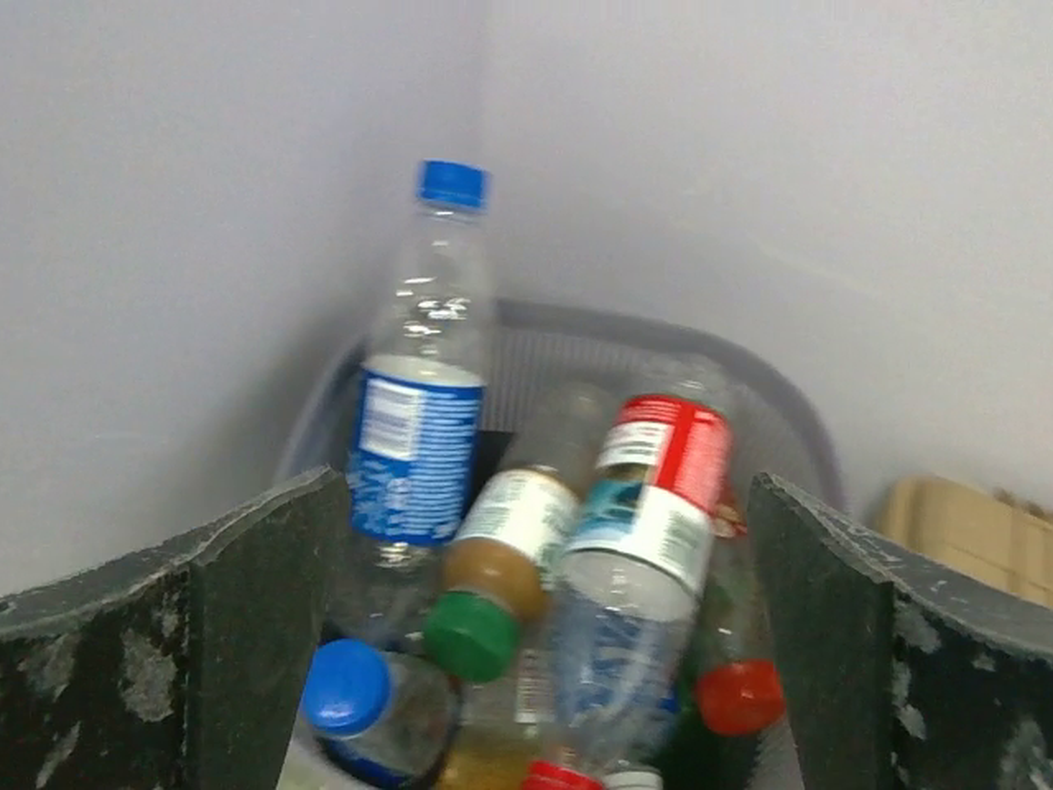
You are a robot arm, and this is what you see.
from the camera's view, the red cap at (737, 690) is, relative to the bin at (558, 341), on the right.
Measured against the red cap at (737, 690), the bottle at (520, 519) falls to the left in the image.
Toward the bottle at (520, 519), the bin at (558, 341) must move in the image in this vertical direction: down.
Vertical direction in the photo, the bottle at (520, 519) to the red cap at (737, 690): down.
